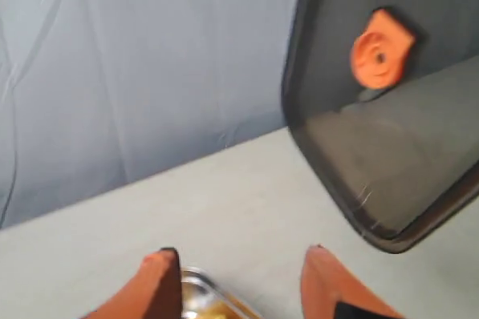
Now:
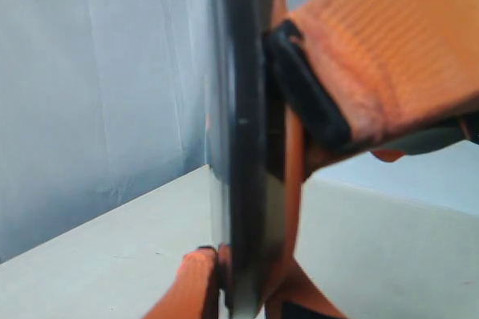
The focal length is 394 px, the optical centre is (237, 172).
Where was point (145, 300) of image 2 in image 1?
[246, 237]
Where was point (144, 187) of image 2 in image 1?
[249, 134]
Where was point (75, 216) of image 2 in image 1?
[187, 153]
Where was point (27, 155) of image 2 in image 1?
[152, 93]
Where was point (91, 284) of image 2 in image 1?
[199, 216]
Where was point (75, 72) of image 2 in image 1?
[198, 15]
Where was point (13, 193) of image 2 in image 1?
[138, 127]
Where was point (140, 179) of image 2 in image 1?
[247, 126]
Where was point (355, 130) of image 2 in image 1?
moved
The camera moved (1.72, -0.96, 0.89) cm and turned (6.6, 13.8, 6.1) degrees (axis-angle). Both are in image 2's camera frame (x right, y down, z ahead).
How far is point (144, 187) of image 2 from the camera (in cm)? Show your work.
Same point in image 1: (249, 134)
Lens distortion: small
With the camera's turn undone = (249, 134) rotated by (-6.6, -13.8, -6.1) degrees = (151, 183)
Shift in x = 151 − 144 = 7 px, too small to triangulate
Depth ≈ 96.7 cm
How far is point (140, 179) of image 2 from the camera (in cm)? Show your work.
Same point in image 1: (247, 126)
Lens distortion: small
With the camera's turn undone = (247, 126) rotated by (-6.6, -13.8, -6.1) degrees = (148, 175)
Shift in x = 148 − 140 = 8 px, too small to triangulate
Depth ≈ 95.2 cm
